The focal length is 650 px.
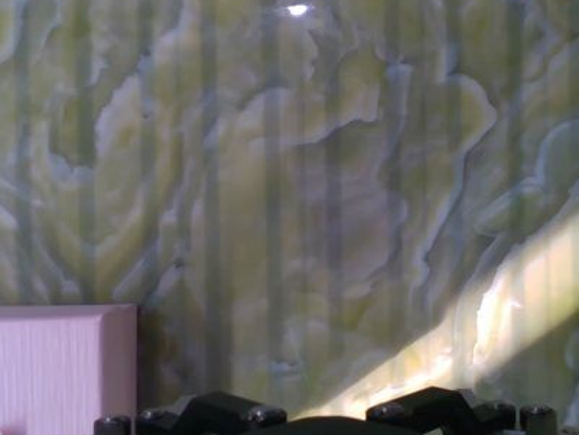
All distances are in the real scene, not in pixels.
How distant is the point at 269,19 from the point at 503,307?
24.1 centimetres

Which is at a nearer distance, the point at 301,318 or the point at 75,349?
the point at 75,349

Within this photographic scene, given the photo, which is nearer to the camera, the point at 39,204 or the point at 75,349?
the point at 75,349

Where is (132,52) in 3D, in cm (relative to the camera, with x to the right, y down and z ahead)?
(-10.1, -10.6, 43.0)

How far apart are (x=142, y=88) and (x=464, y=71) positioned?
0.209 m

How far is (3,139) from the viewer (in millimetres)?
435

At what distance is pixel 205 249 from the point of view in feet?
1.405

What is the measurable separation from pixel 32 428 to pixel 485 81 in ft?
1.100

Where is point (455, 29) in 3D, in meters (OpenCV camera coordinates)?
(0.108, -0.123, 0.419)

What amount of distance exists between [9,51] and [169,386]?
0.782 feet

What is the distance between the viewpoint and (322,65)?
0.424 meters

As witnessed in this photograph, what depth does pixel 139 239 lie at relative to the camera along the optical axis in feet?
1.413

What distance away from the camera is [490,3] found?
418mm

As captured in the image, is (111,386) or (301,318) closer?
(111,386)

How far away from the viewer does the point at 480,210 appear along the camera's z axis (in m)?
0.418

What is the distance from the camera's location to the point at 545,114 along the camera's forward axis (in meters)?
0.416

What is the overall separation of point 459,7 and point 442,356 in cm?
22.7

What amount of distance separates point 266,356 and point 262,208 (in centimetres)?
9.6

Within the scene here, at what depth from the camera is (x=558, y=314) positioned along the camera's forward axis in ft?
1.364

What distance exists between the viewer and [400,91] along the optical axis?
42.1 cm

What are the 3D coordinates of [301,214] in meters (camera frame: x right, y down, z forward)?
(0.008, -0.002, 0.425)
